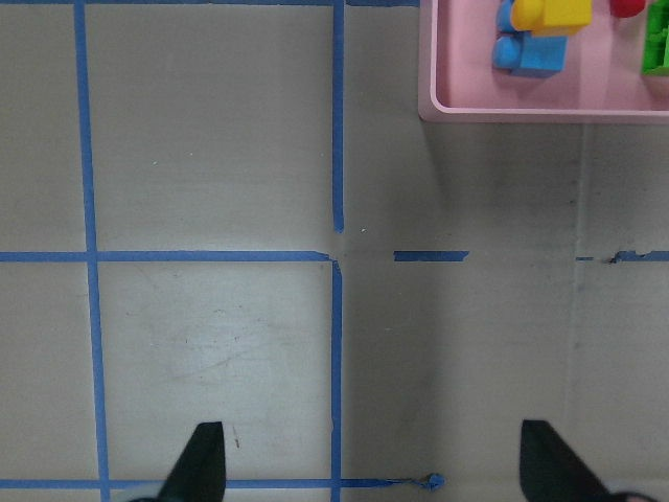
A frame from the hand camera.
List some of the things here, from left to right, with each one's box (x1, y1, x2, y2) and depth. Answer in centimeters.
pink plastic bin: [419, 0, 669, 123], 46.4 cm
blue toy block: [492, 31, 568, 77], 42.7 cm

